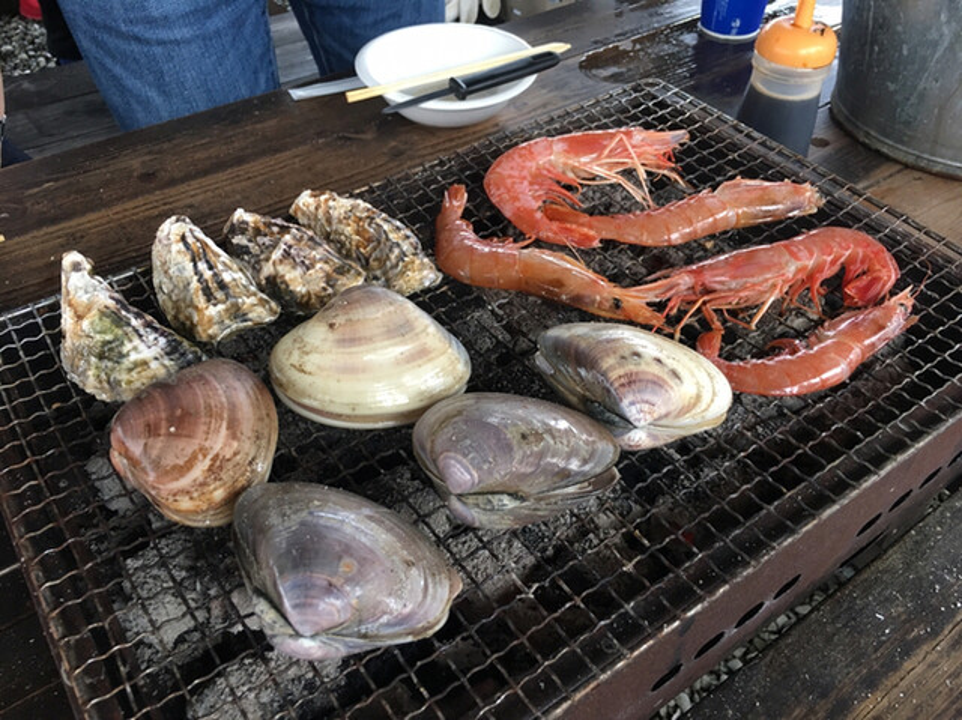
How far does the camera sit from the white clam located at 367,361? 59.7 cm
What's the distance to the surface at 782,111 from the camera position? 79.6 cm
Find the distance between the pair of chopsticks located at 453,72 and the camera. 80.8 cm
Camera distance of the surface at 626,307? 67.8 cm
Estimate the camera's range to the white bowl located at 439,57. 83.8 cm
